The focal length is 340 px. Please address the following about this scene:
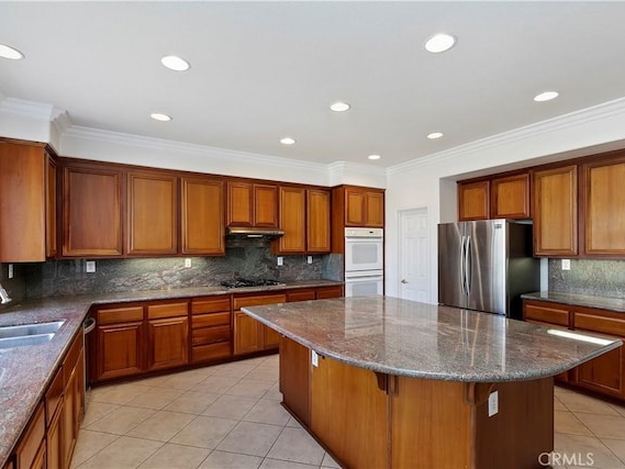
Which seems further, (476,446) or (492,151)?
(492,151)

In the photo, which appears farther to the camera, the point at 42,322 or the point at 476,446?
the point at 42,322

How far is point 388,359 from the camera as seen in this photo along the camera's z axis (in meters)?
1.58

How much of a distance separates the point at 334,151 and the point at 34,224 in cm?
310

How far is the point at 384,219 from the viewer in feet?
17.3

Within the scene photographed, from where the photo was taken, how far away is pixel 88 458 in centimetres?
230

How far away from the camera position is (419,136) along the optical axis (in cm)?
367

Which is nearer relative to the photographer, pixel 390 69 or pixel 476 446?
pixel 476 446

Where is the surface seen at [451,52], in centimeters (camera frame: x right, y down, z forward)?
(85, -110, 204)

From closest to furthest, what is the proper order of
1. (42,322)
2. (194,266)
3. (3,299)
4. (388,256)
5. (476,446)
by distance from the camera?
1. (476,446)
2. (3,299)
3. (42,322)
4. (194,266)
5. (388,256)

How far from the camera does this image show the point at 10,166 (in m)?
2.87

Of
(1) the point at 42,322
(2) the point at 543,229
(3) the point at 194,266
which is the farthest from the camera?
(3) the point at 194,266

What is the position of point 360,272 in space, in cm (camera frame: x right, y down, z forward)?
(72, 57, 502)

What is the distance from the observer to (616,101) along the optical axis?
2691 millimetres

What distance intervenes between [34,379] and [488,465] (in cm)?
209

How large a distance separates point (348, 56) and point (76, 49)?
64.3 inches

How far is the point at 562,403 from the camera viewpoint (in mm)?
2962

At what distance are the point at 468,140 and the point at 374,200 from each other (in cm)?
172

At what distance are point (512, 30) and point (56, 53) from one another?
2663 mm

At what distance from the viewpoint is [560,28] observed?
180 cm

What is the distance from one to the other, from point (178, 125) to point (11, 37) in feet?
4.93

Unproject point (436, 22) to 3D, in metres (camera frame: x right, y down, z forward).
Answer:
(0.65, -1.12, 1.78)

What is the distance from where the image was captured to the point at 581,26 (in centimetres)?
179
